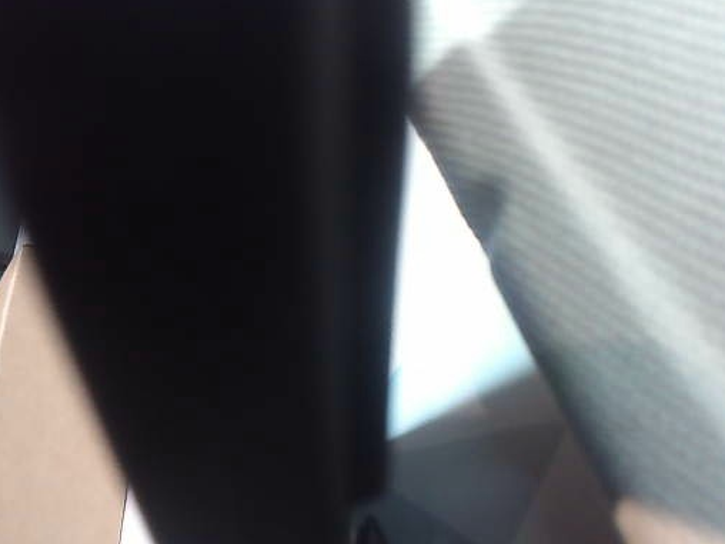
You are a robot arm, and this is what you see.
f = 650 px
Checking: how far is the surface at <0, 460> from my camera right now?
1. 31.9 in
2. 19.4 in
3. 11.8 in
3
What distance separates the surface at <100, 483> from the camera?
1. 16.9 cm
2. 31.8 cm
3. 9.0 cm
2
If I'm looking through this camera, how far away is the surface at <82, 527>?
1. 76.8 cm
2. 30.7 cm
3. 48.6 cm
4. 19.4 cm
2
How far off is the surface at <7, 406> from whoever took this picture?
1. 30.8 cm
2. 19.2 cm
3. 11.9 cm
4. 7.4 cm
1
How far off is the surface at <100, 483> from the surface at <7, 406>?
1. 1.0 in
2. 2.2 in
2
